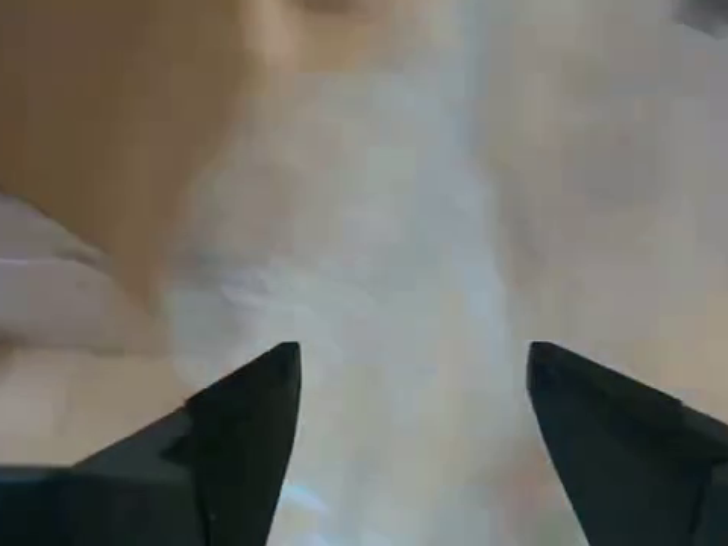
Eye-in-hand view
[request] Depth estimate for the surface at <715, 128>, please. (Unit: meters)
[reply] 0.440m
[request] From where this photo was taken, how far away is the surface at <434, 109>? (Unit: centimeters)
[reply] 41.7cm
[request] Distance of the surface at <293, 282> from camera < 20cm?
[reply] No
